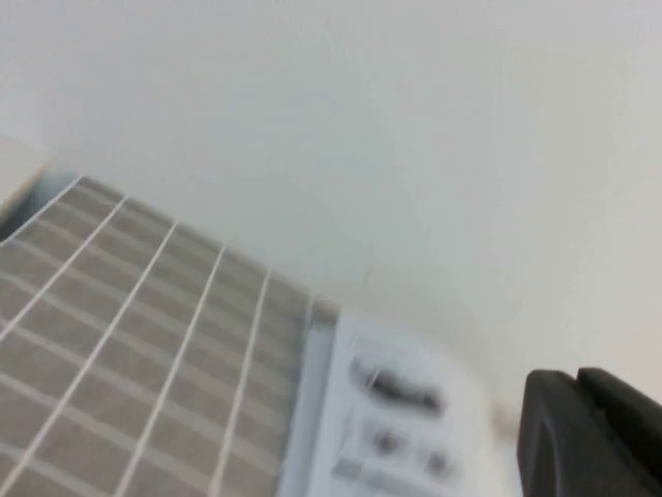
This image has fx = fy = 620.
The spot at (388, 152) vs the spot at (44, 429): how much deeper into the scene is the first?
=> 24.2 centimeters
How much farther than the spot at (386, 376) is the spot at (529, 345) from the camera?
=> 17.0 centimeters
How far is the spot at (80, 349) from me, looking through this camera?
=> 39.3 centimeters
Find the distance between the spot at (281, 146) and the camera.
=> 56.9 centimeters
